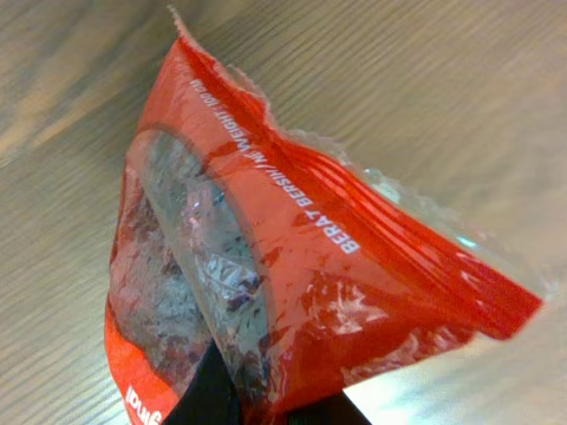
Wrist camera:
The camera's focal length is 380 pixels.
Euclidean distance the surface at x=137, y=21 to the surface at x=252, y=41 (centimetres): 6.0
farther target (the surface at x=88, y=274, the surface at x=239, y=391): surface at x=88, y=274
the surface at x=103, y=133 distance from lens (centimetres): 19.1
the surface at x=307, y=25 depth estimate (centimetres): 20.4
